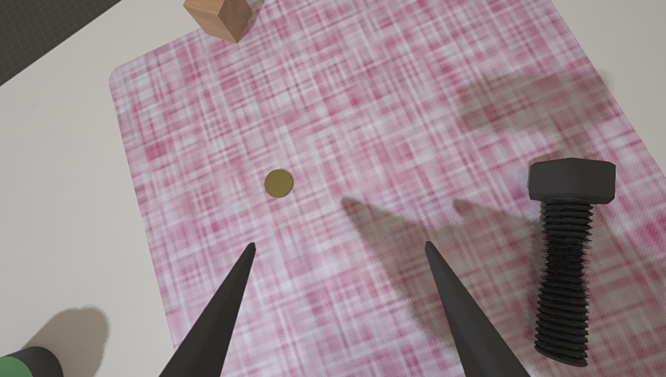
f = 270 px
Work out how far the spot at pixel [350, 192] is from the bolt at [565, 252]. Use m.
Best guess: 0.110 meters.
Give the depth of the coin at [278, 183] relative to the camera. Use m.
Roughly 0.174 meters.
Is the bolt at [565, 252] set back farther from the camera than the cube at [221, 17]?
Nope
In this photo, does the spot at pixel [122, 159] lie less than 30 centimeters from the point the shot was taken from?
Yep
